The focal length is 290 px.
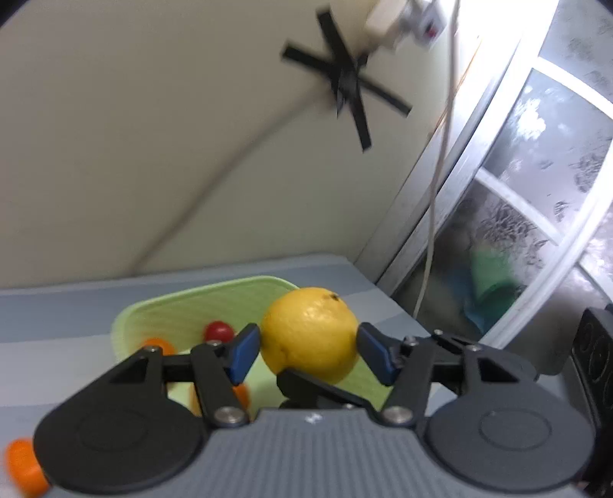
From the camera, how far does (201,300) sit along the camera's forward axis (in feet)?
0.70

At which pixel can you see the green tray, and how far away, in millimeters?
(199,303), 213 millimeters

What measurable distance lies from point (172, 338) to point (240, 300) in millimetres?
70

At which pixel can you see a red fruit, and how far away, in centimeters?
(218, 331), 21.2 centimeters

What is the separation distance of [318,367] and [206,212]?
219 millimetres

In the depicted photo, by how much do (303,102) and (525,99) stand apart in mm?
424

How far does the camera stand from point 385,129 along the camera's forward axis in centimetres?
36.2

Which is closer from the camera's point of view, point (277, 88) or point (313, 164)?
point (277, 88)

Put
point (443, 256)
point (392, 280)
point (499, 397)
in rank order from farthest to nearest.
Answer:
1. point (392, 280)
2. point (443, 256)
3. point (499, 397)

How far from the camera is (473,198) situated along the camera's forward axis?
1.489 feet

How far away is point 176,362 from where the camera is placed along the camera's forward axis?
0.288ft

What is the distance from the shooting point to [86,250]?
0.21 m

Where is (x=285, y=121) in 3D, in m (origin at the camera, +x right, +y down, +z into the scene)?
(-0.028, -0.143, 0.263)

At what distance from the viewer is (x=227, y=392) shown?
0.07 m

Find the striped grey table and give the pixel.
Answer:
[58, 326]

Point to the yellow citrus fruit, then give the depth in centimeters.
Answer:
(309, 334), 12.3 centimeters

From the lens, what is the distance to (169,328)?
0.20m

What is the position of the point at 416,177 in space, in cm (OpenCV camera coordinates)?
(18.6, -15.5, 47.5)

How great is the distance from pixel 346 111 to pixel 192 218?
212 mm

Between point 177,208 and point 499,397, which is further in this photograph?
point 177,208

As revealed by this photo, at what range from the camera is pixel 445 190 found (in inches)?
18.84
